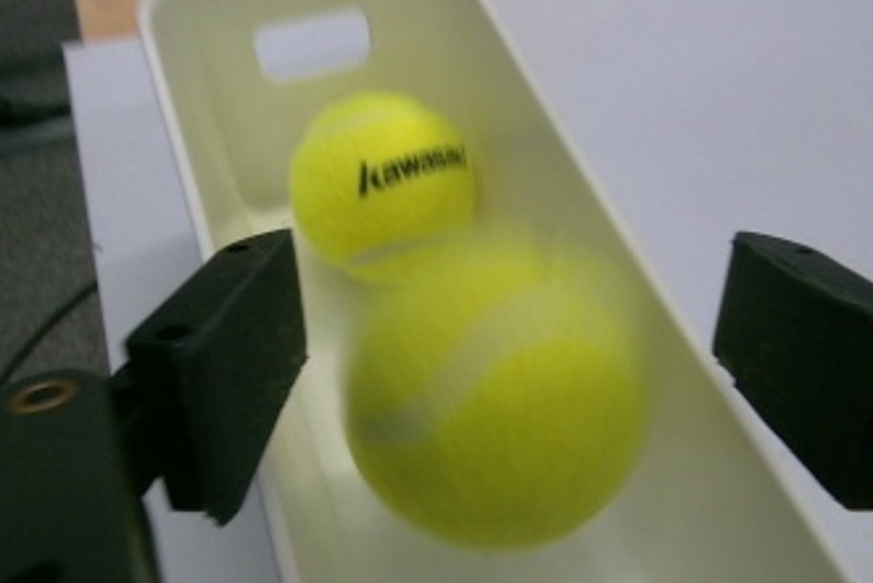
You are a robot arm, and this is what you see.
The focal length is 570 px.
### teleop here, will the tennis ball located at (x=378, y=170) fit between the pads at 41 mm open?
no

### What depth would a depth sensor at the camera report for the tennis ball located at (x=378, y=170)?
181 mm

